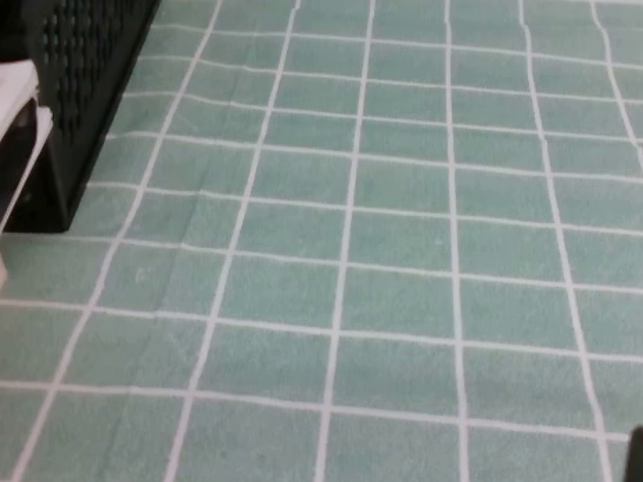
From the lens, the holder at (94, 36) is about 37.3 cm away.
From the camera's viewpoint, the closer of the point at (542, 456) and the point at (370, 202) is the point at (542, 456).
The distance between the lens and the point at (29, 46) is 29.5 cm.
Measured from the camera, the farther of the point at (351, 128) and the point at (178, 356) is the point at (351, 128).
